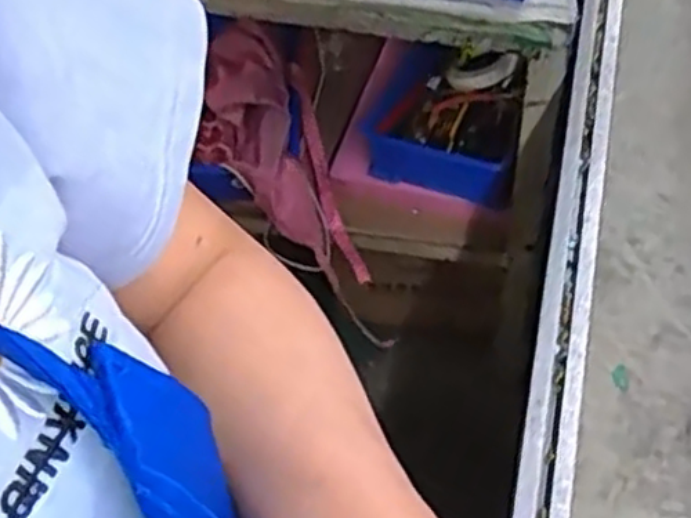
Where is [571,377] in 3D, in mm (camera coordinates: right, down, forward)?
(175, 92, 655)

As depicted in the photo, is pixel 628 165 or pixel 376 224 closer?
pixel 628 165

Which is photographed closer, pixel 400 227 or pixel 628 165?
pixel 628 165

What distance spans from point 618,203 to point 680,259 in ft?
0.253

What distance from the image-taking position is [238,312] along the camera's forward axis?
1.170 feet

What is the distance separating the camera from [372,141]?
1.163 meters

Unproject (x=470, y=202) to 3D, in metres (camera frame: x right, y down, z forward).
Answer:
(0.163, -0.073, 1.122)

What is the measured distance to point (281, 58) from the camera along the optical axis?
48.37 inches

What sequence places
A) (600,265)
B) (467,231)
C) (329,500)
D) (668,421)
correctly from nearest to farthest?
1. (329,500)
2. (668,421)
3. (600,265)
4. (467,231)

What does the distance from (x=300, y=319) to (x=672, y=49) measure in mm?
624

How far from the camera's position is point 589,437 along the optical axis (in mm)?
621

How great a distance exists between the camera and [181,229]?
357 millimetres

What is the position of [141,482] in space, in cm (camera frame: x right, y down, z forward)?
(-5.2, 5.8, 22.8)

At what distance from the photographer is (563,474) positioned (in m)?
0.613

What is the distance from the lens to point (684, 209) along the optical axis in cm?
72.9

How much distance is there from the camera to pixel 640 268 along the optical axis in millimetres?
695

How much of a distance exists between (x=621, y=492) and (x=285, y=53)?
835 millimetres

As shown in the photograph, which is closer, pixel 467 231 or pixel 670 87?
pixel 670 87

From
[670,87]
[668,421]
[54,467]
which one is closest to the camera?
[54,467]

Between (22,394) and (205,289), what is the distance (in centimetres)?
14.2

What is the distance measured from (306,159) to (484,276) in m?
0.348

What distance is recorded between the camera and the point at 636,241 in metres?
0.716

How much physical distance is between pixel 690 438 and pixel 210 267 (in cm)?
41.8
